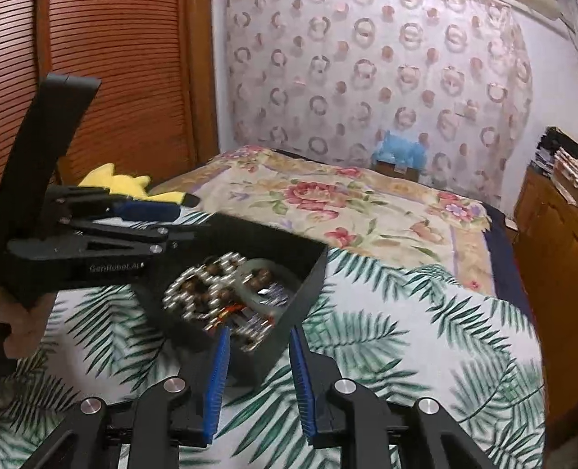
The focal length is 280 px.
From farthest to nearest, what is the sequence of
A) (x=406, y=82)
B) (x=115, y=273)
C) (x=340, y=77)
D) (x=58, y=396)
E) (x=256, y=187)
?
(x=340, y=77) → (x=406, y=82) → (x=256, y=187) → (x=58, y=396) → (x=115, y=273)

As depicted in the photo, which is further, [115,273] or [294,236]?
[294,236]

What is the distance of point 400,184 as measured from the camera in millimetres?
1246

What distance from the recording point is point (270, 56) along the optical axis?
181.5 centimetres

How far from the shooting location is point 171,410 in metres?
0.060

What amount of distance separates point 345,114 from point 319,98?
0.730ft

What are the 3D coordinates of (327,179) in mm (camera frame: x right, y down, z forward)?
(182, -258, 1271)

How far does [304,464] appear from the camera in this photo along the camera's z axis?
0.136m

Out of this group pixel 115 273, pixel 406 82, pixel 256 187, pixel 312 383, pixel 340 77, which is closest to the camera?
pixel 312 383

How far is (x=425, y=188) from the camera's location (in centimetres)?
123.5

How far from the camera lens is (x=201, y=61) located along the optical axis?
180.8 cm

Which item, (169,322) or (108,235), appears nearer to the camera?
(108,235)

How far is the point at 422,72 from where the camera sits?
4.903 ft

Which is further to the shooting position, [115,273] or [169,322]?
[169,322]

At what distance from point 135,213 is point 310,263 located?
16.0 cm

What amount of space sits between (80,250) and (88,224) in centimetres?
3.3

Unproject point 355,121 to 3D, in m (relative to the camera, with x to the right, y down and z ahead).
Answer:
(0.496, -0.827, 1.873)

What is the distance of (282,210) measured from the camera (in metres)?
1.006

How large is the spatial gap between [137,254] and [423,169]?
2.002 meters

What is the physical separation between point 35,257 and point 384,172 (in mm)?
1870

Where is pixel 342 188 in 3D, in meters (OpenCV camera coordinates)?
(0.236, -0.202, 1.194)

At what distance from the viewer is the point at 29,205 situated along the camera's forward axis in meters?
0.085

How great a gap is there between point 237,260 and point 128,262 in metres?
0.159
